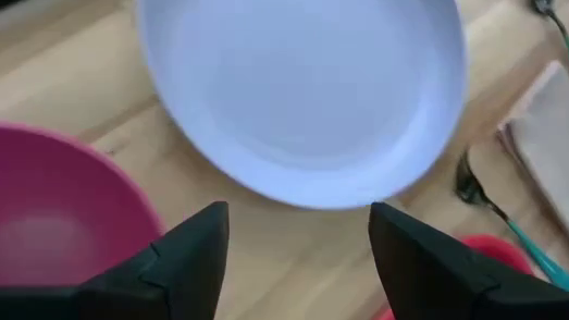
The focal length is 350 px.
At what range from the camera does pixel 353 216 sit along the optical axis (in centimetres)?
28.5

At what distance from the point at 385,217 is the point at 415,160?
199 millimetres

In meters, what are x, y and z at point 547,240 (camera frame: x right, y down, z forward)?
(0.264, 0.080, 0.359)

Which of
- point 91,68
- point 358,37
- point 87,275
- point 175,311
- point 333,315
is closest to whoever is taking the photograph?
point 175,311

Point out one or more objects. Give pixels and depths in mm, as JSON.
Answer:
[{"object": "plate", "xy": [302, 69], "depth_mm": 282}]

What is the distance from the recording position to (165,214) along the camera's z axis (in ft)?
0.770

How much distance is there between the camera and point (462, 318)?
2.51 inches

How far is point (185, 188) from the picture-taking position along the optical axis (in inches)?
9.49

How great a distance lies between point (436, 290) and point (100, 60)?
24.0 cm

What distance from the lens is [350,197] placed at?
0.843 feet

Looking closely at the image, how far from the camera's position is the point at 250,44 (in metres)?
0.269

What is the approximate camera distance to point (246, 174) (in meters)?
0.232

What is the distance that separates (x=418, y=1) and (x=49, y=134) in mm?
300

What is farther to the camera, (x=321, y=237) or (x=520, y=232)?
(x=520, y=232)

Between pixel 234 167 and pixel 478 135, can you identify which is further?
pixel 478 135

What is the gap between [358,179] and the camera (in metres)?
0.272

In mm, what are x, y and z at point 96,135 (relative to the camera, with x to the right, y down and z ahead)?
(-123, -16, 225)
